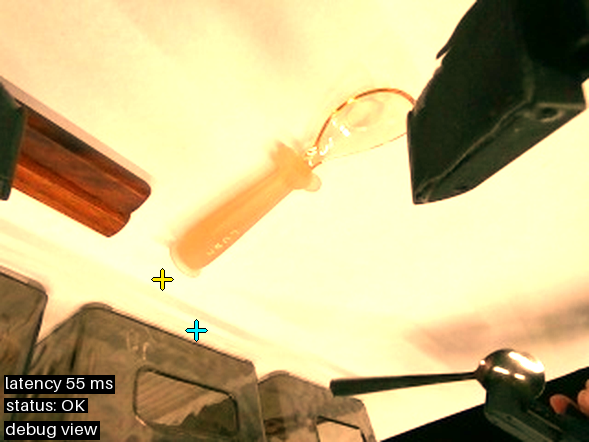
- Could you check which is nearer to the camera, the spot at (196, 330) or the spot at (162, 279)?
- The spot at (162, 279) sits closer.
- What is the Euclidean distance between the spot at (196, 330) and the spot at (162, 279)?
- 6.0 cm or so.
